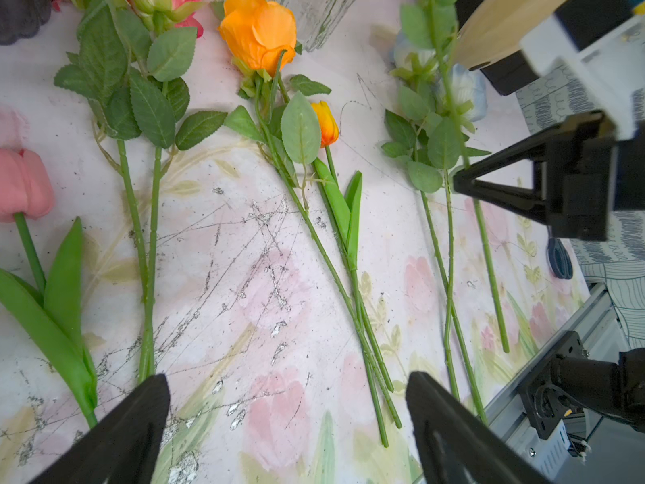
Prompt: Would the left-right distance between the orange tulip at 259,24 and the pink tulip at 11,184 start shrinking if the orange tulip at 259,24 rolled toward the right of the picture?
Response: No

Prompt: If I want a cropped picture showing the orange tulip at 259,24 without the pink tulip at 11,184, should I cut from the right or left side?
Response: Left

